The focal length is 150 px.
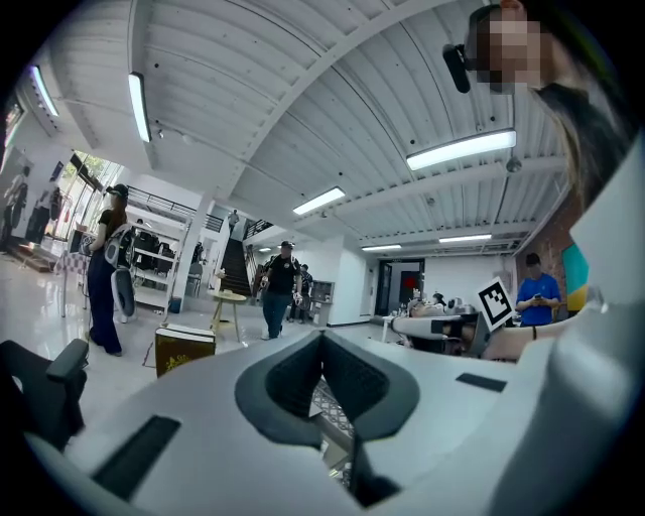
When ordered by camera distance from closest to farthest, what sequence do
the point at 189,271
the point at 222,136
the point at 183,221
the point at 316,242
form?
the point at 222,136 < the point at 183,221 < the point at 189,271 < the point at 316,242

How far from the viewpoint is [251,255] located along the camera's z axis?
5.739 metres

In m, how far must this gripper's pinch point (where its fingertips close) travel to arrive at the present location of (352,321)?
5.064

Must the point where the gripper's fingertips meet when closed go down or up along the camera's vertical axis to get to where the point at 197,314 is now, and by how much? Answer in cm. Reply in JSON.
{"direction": "down", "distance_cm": 112.7}

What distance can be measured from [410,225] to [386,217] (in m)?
0.734

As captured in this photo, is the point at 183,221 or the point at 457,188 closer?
the point at 457,188

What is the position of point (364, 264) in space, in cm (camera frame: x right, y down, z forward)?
(146.8, 26.4, 503.6)

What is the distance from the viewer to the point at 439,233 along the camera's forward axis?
3.253 m

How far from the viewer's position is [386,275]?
5292 millimetres

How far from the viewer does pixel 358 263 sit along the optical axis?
15.846 feet

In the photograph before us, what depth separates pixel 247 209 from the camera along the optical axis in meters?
3.506

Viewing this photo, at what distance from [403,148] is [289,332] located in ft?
12.376

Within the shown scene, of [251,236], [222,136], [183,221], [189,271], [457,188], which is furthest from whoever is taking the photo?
[251,236]

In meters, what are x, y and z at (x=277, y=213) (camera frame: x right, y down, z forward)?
(-1.173, -1.184, 3.941)

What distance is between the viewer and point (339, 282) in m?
4.276

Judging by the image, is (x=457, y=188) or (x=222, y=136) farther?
(x=457, y=188)

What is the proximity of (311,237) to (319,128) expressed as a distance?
3.271 m

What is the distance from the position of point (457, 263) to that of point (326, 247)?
433.9 centimetres

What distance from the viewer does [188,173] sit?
239.7 cm

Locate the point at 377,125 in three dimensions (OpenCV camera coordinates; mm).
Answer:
(643, -1501, 1355)

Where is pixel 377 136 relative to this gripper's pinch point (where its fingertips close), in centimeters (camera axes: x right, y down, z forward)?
(67.5, -151.3, 138.7)

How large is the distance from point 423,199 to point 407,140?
4.246 ft

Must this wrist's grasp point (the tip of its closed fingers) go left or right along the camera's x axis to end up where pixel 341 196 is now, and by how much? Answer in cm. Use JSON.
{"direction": "right", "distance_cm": 29.0}

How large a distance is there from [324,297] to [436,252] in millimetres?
3878

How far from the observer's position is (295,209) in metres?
2.771

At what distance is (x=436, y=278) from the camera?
431.0 cm

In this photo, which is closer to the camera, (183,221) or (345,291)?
(183,221)
